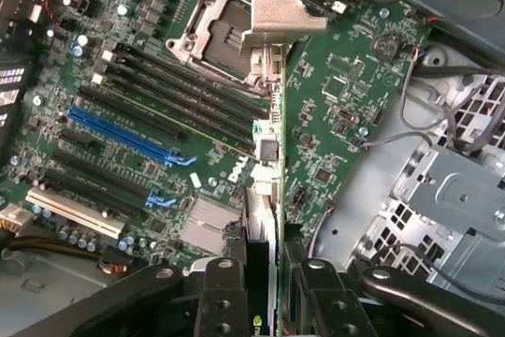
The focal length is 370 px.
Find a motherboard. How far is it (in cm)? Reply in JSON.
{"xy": [143, 139], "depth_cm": 32.0}
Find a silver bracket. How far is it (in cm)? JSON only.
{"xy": [453, 191], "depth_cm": 25.4}
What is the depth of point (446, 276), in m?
0.265
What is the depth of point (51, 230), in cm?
33.6
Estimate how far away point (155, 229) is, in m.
0.337
